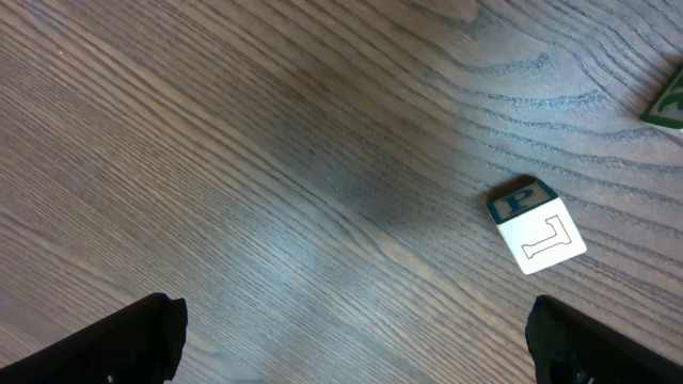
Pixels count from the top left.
Within the frame, could more equal-width items be lined up side by side to the left of the teal-green cube at pixel (663, 116) than to its right? yes
Poking the teal-green cube at pixel (663, 116) so it moves away from the image's vertical centre line: left or right side? left
